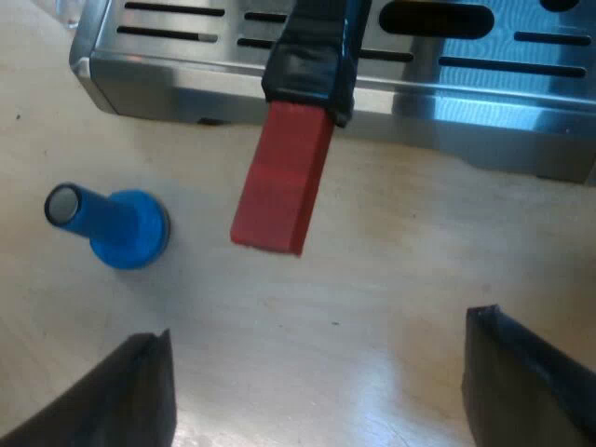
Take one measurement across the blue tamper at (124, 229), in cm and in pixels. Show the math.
Physical size ≈ 7.4 cm
Endpoints: (48, 221), (169, 234)
Size in the image = √((169 - 48)² + (234 - 221)²) = 122 px
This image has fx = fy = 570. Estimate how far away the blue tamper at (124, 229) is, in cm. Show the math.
Distance = focal length × physical size / size in the image = 570 × 7.4 / 122 = 34.6 cm
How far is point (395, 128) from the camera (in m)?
0.302
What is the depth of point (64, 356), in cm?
37.1
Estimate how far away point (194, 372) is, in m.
0.344
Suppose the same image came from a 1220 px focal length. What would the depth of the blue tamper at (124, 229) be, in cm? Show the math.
Distance = focal length × physical size / size in the image = 1220 × 7.4 / 122 = 74.0 cm
